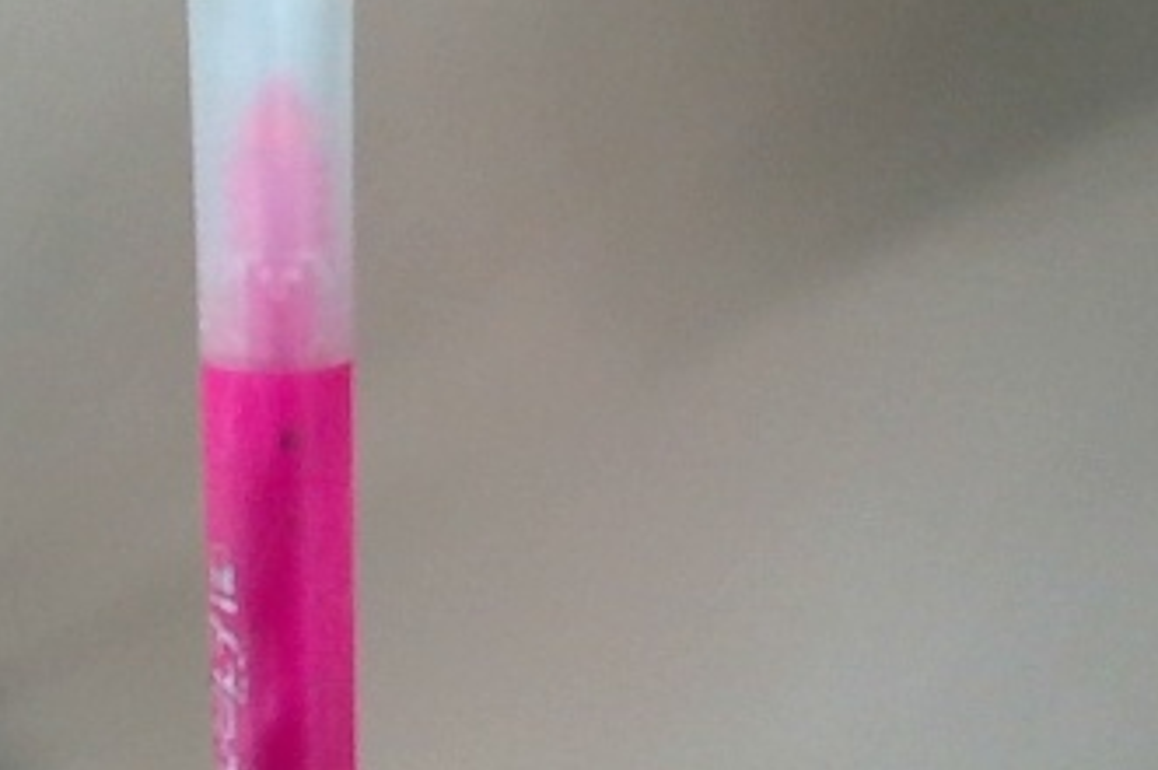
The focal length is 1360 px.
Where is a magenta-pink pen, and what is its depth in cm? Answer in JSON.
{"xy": [274, 40], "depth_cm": 12.4}
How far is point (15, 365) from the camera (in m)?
0.320
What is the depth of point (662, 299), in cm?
28.3
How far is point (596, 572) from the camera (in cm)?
34.3
